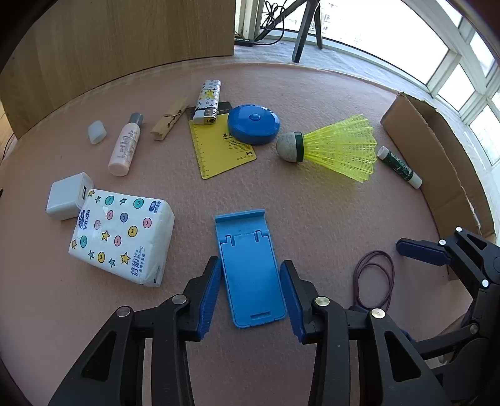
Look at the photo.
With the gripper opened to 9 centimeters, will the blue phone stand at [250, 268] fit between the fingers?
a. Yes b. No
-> a. Yes
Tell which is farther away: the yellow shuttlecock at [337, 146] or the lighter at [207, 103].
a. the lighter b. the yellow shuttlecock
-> a. the lighter
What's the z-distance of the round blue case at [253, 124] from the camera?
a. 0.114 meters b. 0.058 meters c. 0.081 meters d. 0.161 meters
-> d. 0.161 meters
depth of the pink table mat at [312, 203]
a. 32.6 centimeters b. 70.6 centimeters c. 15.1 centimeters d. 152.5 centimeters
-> c. 15.1 centimeters
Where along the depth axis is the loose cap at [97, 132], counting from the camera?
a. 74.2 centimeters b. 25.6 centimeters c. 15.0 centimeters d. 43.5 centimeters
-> c. 15.0 centimeters
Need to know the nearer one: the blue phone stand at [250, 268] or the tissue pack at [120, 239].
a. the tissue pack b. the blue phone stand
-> a. the tissue pack
